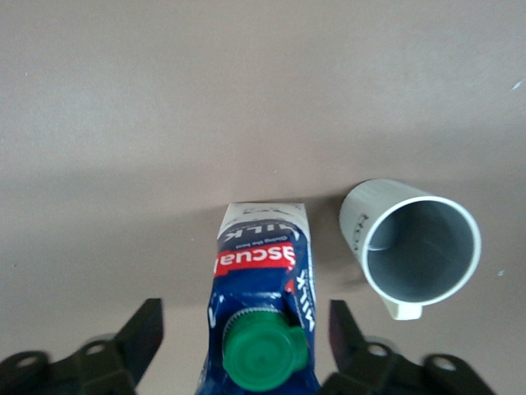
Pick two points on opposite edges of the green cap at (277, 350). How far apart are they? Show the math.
Actual size ≈ 3.5 cm
Edge pixels: (223, 347), (308, 352)
Size in the image = √((308 - 223)² + (352 - 347)²) = 85 px
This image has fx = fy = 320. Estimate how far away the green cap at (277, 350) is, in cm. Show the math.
Depth = focal length · actual size / size in the image = 320 · 3.5 / 85 = 13.2 cm
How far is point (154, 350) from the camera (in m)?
0.14
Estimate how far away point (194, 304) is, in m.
0.34
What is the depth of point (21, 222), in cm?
32.8
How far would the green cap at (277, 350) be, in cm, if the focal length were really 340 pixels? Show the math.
Depth = focal length · actual size / size in the image = 340 · 3.5 / 85 = 14.0 cm
